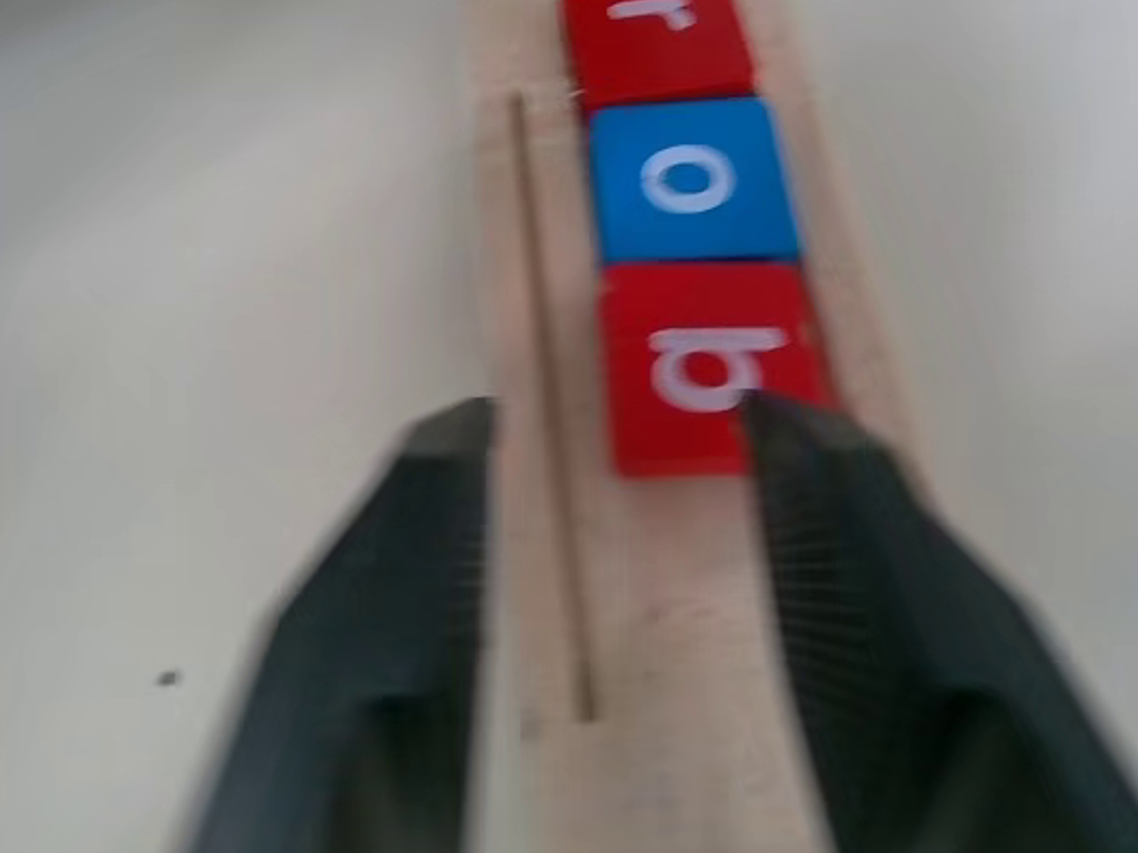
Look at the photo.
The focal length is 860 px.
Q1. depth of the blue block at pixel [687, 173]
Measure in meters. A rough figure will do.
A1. 0.14 m

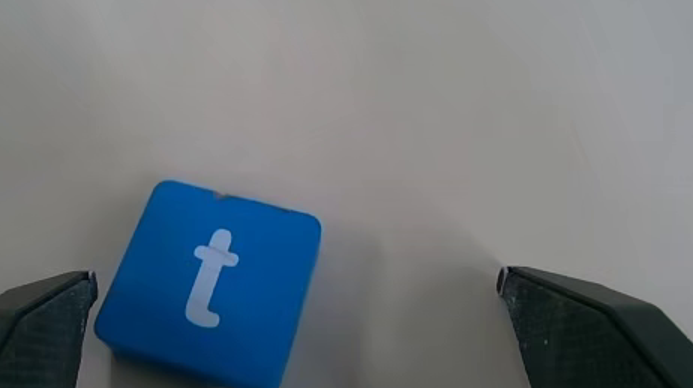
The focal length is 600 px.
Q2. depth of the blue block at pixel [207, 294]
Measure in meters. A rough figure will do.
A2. 0.10 m

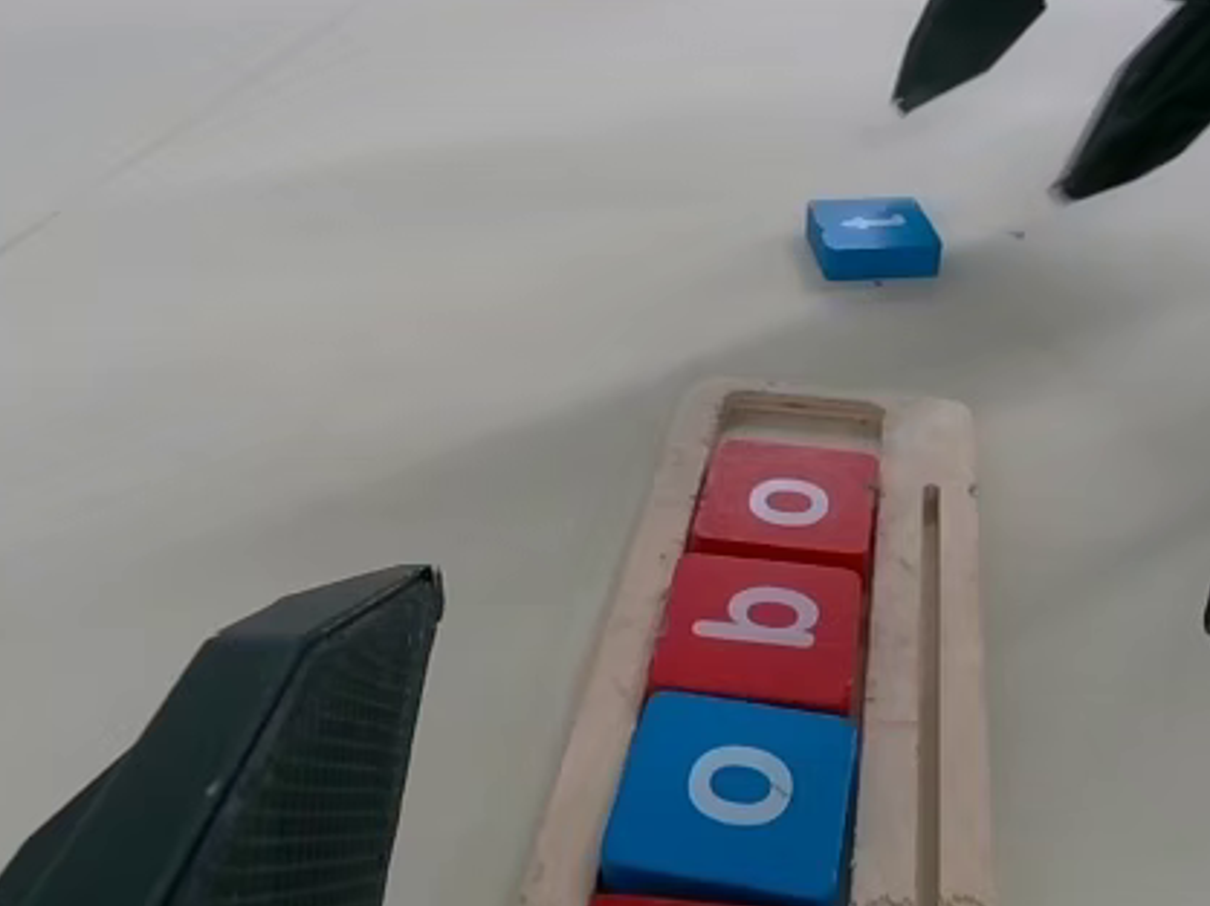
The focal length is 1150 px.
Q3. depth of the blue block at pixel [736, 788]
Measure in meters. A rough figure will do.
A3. 0.14 m

